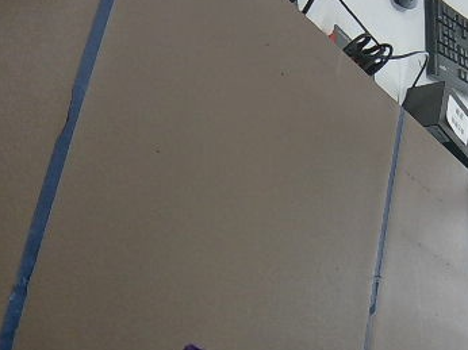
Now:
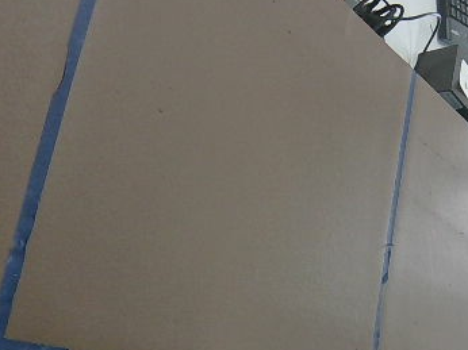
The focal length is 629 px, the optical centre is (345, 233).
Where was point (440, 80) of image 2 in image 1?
[427, 115]
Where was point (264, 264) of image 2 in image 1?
[255, 297]
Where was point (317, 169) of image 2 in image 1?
[307, 204]
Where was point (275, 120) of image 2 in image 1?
[267, 158]
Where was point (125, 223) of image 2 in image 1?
[122, 260]
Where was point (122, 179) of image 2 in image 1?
[120, 217]
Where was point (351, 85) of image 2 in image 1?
[341, 123]
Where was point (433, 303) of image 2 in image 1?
[420, 333]
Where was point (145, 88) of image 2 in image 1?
[144, 130]
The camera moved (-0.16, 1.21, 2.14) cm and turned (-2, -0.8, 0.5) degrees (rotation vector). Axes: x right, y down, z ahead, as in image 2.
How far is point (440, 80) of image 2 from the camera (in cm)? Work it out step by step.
Same point in image 1: (427, 115)
Lens distortion: small
Corrected for the turn = (427, 115) rotated by (2, 0.8, -0.5) degrees = (435, 91)
Parallax in y = 91 - 80 = 11 px
Pixels from centre = 91 - 233 = -142 px
Depth = (focal length × move down - pixels from centre × move ahead) / parallax = (629 × 1.21 - (-142) × 2.14) / 11 = (761.09 - (-303.88)) / 11 = 1064.97 / 11 = 96.8 cm
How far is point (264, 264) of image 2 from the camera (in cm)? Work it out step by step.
Same point in image 1: (255, 297)
Lens distortion: small
Corrected for the turn = (255, 297) rotated by (2, 0.8, -0.5) degrees = (265, 276)
Parallax in y = 276 - 264 = 12 px
Pixels from centre = 276 - 233 = 43 px
Depth = (focal length × move down - pixels from centre × move ahead) / parallax = (629 × 1.21 - 43 × 2.14) / 12 = (761.09 - 92.02) / 12 = 669.07 / 12 = 55.8 cm
